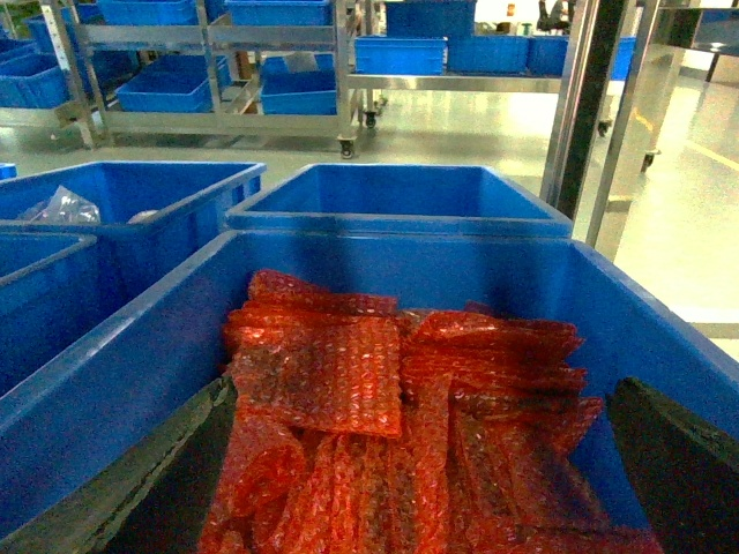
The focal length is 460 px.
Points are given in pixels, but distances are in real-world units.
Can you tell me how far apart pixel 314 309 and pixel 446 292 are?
0.14 metres

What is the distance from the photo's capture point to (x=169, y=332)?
0.32 m

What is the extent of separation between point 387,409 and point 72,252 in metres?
0.32

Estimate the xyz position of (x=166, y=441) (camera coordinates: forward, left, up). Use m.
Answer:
(0.077, 0.035, -0.026)

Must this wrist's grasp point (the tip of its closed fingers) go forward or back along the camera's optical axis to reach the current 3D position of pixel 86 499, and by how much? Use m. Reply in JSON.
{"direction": "back", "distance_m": 0.036}

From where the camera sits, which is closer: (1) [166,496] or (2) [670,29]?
(1) [166,496]

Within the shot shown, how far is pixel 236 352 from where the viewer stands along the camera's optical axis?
401 mm

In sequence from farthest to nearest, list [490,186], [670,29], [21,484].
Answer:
[490,186], [670,29], [21,484]

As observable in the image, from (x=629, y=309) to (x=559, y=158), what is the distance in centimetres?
45.0

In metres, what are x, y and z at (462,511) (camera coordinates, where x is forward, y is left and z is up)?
(0.260, -0.048, -0.126)

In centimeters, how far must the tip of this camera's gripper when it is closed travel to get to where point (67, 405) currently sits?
20.0

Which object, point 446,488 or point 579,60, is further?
point 579,60

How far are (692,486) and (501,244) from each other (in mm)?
398

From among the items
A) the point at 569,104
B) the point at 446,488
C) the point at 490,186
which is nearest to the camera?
the point at 446,488

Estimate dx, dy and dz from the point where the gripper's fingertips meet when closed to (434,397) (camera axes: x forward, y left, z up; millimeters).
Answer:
(227, -31, -55)

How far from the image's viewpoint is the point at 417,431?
0.31 meters

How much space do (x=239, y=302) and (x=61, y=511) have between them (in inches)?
15.31

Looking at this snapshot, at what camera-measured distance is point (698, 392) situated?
254 millimetres

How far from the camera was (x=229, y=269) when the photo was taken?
42.5 centimetres

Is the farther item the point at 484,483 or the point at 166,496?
the point at 484,483

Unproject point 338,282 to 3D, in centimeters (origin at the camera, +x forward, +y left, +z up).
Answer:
(47.5, 3.9, 0.6)

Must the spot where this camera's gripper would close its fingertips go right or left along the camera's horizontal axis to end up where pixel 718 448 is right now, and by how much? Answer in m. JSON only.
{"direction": "right", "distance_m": 0.049}

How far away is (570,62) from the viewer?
659 mm

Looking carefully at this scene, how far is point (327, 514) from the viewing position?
0.804ft

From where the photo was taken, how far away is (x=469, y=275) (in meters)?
0.47

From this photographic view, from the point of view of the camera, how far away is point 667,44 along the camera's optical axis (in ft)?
1.91

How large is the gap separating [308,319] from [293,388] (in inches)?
3.28
